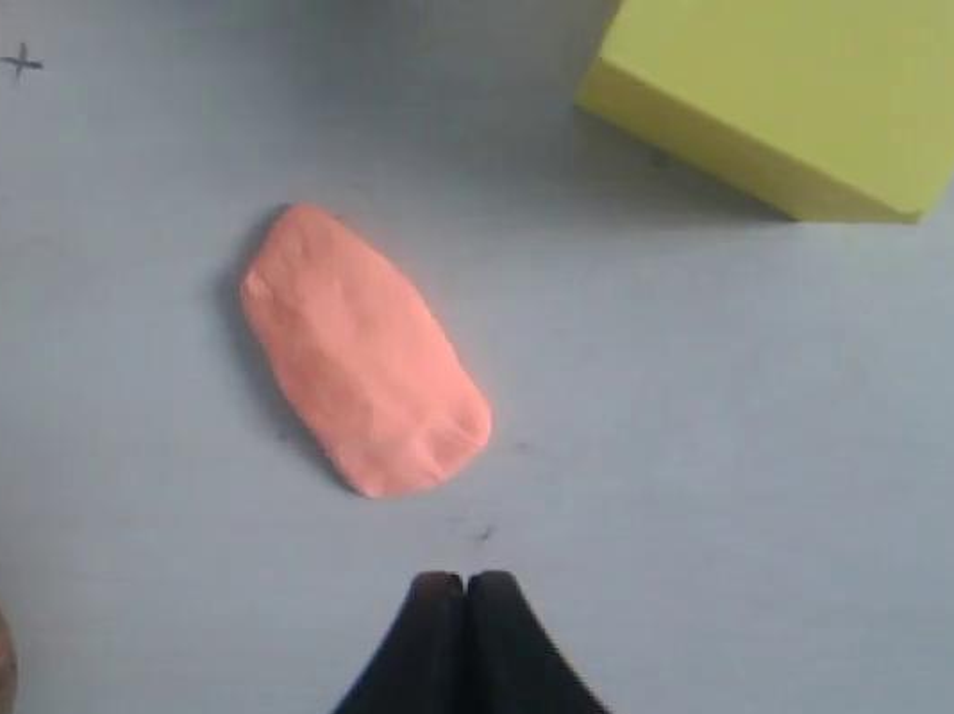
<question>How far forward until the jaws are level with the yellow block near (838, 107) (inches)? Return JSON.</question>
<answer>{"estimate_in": 2.2}</answer>
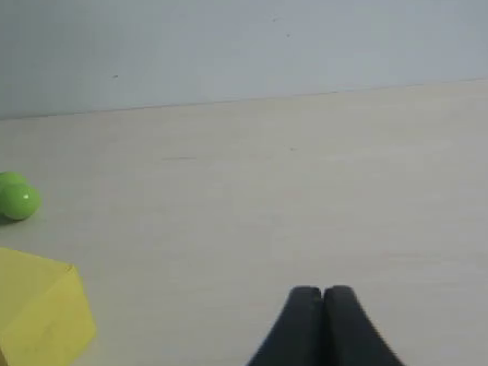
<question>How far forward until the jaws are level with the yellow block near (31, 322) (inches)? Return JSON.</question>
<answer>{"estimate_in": 6.2}</answer>
